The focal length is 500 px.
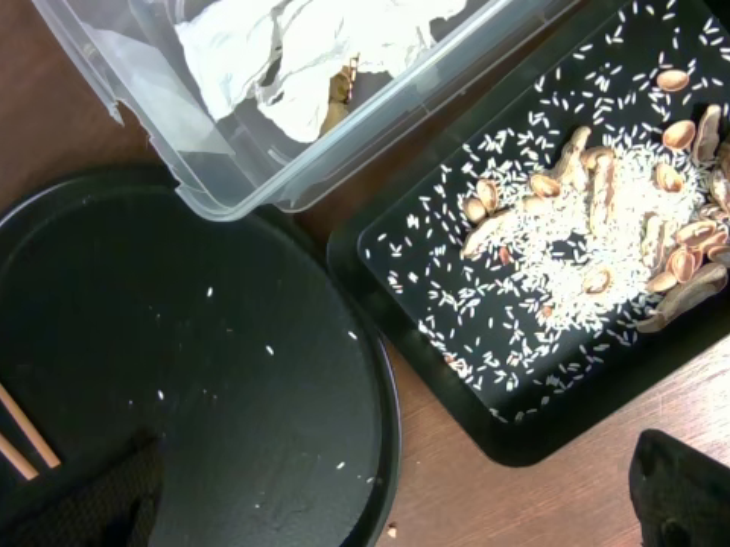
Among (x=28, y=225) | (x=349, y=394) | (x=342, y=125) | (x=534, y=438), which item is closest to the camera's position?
(x=342, y=125)

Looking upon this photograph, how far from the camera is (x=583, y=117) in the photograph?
0.289m

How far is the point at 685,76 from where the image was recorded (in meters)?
0.274

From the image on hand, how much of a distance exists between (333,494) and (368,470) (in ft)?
0.112

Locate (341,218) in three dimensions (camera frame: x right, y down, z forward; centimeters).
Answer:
(-1.5, -3.7, 33.1)

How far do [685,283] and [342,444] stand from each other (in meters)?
0.248

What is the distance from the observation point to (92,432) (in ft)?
1.301

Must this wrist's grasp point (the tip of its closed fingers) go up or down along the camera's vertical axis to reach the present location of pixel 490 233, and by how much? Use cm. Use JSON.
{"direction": "up", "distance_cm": 6.0}

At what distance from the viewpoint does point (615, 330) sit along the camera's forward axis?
11.96 inches

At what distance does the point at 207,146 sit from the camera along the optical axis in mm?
288

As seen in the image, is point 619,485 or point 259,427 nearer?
point 619,485

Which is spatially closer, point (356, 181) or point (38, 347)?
point (356, 181)

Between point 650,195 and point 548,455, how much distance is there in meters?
0.170

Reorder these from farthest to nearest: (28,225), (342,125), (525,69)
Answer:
(28,225)
(525,69)
(342,125)

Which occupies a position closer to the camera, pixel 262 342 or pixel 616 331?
pixel 616 331

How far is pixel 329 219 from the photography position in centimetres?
33.3

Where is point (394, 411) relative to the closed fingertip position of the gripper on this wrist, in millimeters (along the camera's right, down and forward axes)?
(15, 60, 244)

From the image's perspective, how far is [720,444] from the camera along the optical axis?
0.985 feet

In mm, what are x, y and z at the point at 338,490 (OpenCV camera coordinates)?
(-19, 157, 360)

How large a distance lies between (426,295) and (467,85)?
5.30 inches

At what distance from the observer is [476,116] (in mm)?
300

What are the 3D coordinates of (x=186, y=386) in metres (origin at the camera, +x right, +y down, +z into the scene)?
(-0.131, 0.084, 0.372)

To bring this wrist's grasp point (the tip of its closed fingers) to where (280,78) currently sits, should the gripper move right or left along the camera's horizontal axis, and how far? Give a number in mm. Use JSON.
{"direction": "left", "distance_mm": 52}

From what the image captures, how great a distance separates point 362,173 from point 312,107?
0.058m

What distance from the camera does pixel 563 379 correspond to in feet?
1.033

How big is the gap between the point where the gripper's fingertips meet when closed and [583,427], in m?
0.243
